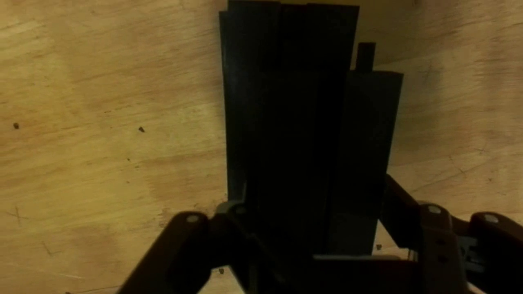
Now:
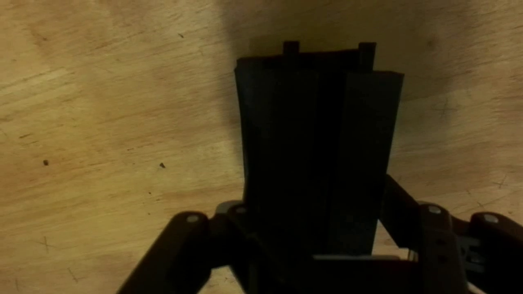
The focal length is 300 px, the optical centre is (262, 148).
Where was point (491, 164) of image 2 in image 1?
[472, 129]
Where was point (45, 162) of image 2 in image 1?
[16, 125]
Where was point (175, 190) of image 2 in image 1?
[154, 156]
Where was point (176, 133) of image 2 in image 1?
[156, 94]
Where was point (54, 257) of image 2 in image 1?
[26, 230]
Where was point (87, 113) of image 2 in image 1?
[60, 71]
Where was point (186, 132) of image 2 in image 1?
[167, 94]
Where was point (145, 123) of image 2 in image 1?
[123, 83]
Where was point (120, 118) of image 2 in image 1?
[96, 77]
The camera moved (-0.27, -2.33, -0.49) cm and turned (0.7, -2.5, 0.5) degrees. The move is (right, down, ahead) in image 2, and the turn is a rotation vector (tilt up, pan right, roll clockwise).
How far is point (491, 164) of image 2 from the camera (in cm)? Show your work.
Same point in image 1: (472, 129)
Lens distortion: small
Corrected for the turn = (472, 129) rotated by (-0.7, 2.5, -0.5) degrees = (492, 130)
Shift in y = 130 - 164 = -34 px
Pixels from centre = 130 - 148 = -18 px
Depth = (focal length * move down - pixels from centre * move ahead) / shift = (300 * (-2.33) - (-18) * (-0.49)) / (-34) = (-699 - 8.82) / (-34) = -707.82 / (-34) = 20.8 cm
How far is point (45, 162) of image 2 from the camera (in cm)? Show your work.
Same point in image 1: (16, 125)
Lens distortion: small
Corrected for the turn = (16, 125) rotated by (-0.7, 2.5, -0.5) degrees = (37, 131)
Shift in y = 131 - 162 = -31 px
Pixels from centre = 131 - 148 = -17 px
Depth = (focal length * move down - pixels from centre * move ahead) / shift = (300 * (-2.33) - (-17) * (-0.49)) / (-31) = (-699 - 8.33) / (-31) = -707.33 / (-31) = 22.8 cm
